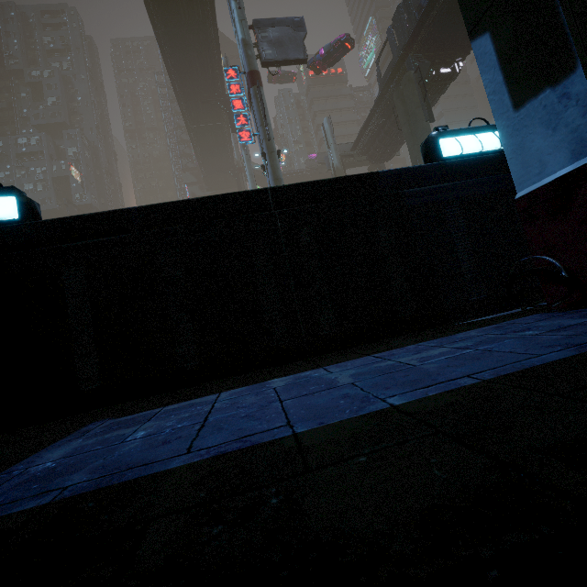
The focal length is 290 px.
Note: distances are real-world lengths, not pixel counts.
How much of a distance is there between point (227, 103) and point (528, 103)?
40.1 m

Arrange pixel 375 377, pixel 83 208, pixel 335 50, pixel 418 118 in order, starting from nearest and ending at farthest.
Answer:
pixel 375 377
pixel 418 118
pixel 335 50
pixel 83 208

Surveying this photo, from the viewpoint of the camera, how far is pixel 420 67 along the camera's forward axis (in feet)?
67.1

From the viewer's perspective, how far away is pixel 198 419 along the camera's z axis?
163 cm

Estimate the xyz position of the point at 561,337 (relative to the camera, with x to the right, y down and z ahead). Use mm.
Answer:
(1528, 248, 1672)

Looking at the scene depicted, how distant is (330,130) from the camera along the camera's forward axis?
35.7 metres

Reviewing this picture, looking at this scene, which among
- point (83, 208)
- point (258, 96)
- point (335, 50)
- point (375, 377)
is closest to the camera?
point (375, 377)

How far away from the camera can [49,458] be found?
152 cm

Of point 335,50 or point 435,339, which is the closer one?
point 435,339

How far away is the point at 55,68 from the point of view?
190 feet

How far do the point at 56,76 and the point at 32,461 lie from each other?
277 ft

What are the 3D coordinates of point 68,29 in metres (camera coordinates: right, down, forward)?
(-46.73, -54.72, 60.91)

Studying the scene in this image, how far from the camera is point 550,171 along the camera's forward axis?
253 centimetres

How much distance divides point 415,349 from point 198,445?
172 cm

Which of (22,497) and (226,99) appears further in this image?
(226,99)

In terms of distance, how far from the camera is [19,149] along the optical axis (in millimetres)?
53719

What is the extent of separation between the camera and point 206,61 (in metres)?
30.9

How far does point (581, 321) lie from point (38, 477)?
3.16 metres

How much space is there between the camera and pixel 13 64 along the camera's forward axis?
5719 cm

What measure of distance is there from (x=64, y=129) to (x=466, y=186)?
78.8 m

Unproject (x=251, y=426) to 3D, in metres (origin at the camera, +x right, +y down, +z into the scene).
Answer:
(-0.18, 0.59, 1.30)

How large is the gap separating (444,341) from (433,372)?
0.98 meters

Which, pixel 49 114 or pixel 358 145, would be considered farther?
pixel 49 114
